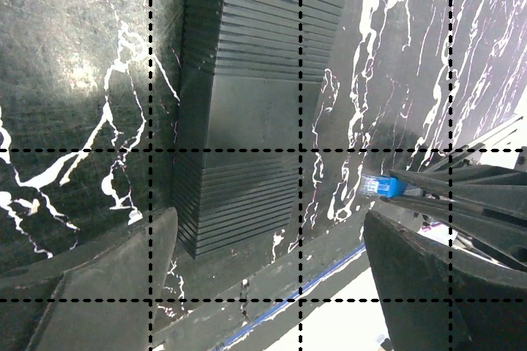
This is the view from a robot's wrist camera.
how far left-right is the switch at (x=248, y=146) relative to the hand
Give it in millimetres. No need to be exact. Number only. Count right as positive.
-10
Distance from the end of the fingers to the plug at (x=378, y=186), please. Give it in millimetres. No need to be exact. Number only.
83
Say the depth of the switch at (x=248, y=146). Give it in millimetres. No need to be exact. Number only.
147
